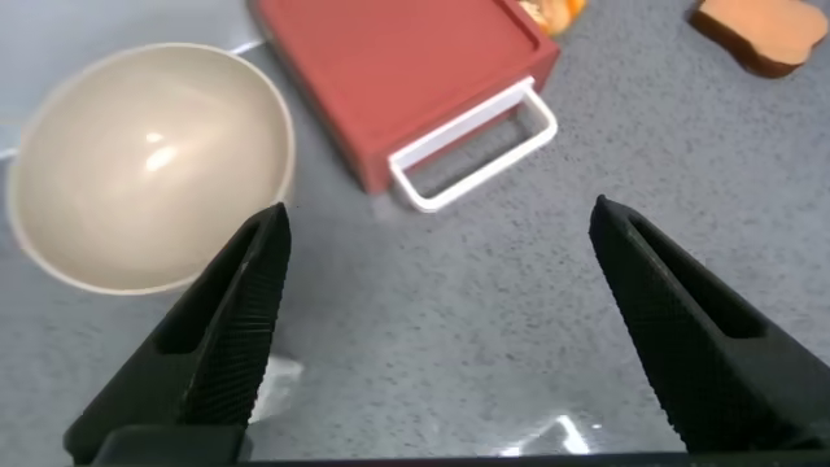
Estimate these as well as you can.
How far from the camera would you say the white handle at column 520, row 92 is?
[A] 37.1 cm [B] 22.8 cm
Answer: A
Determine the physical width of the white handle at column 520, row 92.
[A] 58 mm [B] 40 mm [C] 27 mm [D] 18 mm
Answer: A
